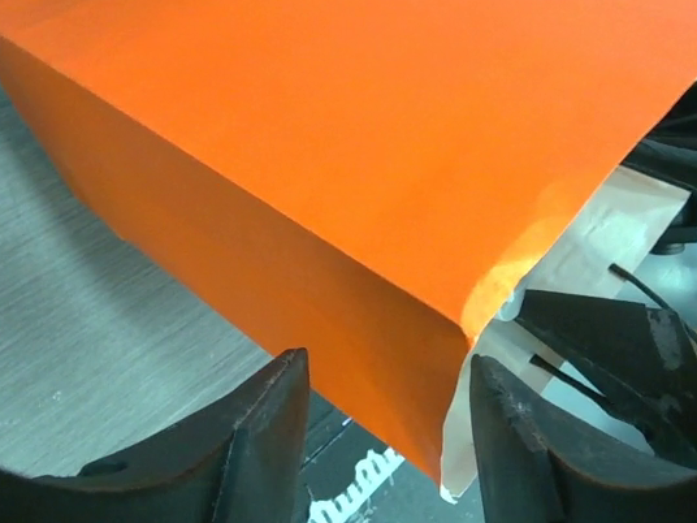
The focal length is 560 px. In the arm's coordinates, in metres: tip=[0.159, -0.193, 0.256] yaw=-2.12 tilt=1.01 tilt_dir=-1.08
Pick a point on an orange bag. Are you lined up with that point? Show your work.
Orange bag: at (345, 138)
Where the gripper would land if lowered vertically: (268, 332)
Error right in the picture ≈ -0.003 m
Error up in the picture ≈ 0.059 m
Picture right, in the arm's axes = (cos(yaw), sin(yaw)) = (cos(-2.12), sin(-2.12)) = (-0.522, -0.853)
Picture up, in the arm's axes = (-sin(yaw), cos(yaw)) = (0.853, -0.522)
Move = error right · picture right + error up · picture up = -0.003 · (-0.522, -0.853) + 0.059 · (0.853, -0.522) = (0.052, -0.028) m
Goal = tip + move = (0.159, -0.193) + (0.052, -0.028) = (0.211, -0.221) m
Distance to move = √(0.052² + (-0.028)²) = 0.059 m
Lined up (within 0.02 m)? 0.059 ≥ 0.02, so no
